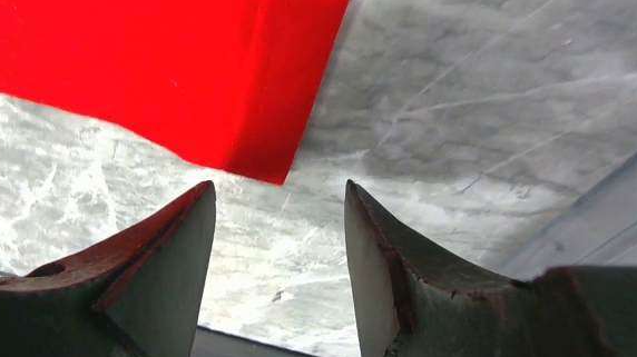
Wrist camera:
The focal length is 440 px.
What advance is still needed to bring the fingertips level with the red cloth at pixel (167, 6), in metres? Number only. 0.027
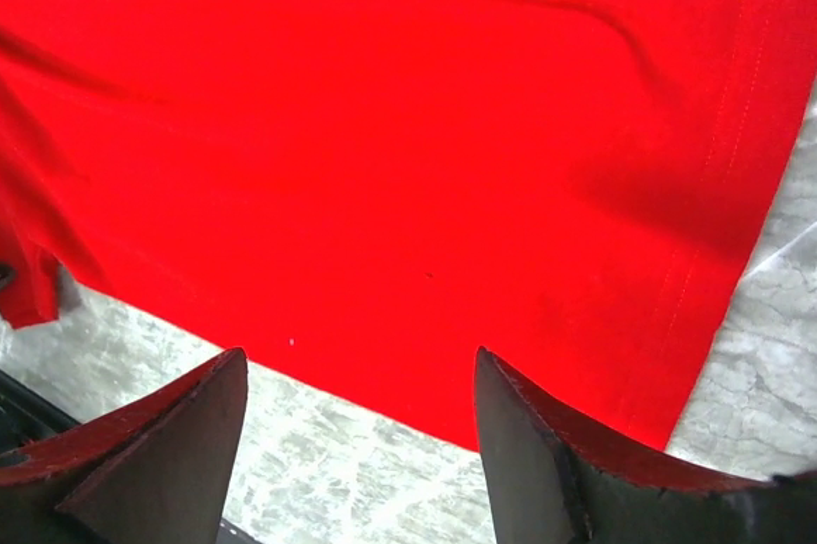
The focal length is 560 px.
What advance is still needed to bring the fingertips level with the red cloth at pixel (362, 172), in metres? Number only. 0.112
